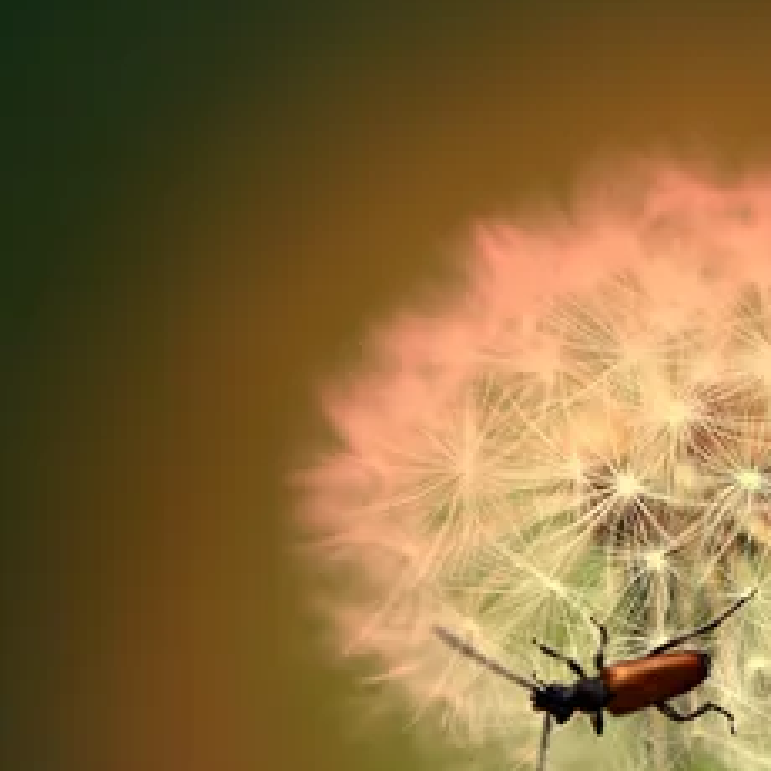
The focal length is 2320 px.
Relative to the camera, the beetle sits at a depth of 120 mm.
